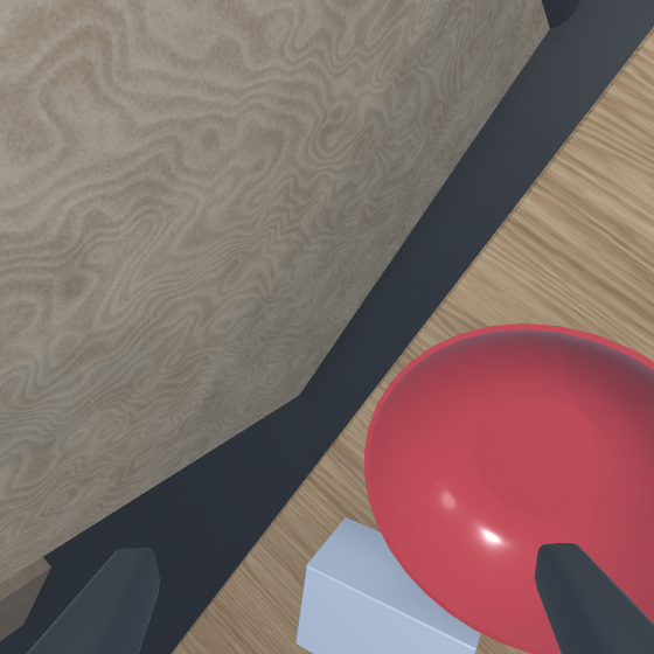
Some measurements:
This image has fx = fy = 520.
### What is the depth value of the spot at (638, 354)?
~22.3 cm.

### distance camera the box at pixel (371, 603)
~30.7 cm.

### Which sits in front relative to the camera, the spot at (500, 11) or the bowl at pixel (515, 471)?
The bowl at pixel (515, 471).

### Guess how far the spot at (65, 259) is from the lens.
~33.2 cm.

### What is the depth value of the spot at (81, 29)?
~24.2 cm.

### Is the spot at (419, 91) further away from the camera than the spot at (122, 125)? Return a boolean.
True

### What distance is the spot at (22, 635) from the camera at?
~196.3 cm.

